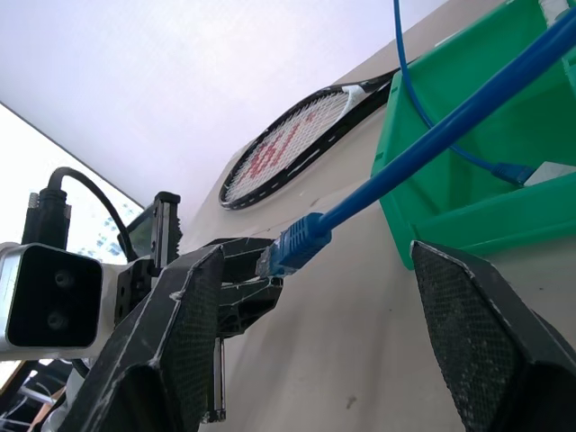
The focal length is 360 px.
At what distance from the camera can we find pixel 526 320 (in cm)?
6.2

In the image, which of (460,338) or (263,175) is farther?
(263,175)

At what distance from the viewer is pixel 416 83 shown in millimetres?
288

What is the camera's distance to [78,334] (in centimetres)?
16.3

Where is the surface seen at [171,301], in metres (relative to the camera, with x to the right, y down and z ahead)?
(-0.021, 0.016, 0.068)

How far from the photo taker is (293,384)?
10.08 inches

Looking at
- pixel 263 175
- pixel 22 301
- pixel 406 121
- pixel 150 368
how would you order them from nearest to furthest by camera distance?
pixel 150 368
pixel 22 301
pixel 406 121
pixel 263 175

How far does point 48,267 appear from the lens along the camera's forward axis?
0.15 metres

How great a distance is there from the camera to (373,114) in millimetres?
480

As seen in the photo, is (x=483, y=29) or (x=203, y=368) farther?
(x=483, y=29)

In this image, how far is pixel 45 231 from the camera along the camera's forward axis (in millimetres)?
168

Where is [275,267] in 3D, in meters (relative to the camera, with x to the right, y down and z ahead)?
(-0.003, 0.018, 0.126)

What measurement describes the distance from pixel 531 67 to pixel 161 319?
0.08 metres

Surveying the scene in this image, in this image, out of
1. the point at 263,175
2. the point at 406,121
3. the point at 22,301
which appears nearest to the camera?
the point at 22,301

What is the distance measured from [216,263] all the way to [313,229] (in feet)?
0.09

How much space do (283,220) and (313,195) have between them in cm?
5.1

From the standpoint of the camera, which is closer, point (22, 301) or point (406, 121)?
point (22, 301)

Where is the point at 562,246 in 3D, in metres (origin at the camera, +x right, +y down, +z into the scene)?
(0.140, 0.015, 0.175)

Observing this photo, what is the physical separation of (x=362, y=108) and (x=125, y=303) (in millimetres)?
401

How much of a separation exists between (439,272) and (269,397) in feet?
0.73

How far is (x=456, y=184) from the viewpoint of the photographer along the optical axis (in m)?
0.26

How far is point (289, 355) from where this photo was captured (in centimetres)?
28.1

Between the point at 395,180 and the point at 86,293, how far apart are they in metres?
0.15
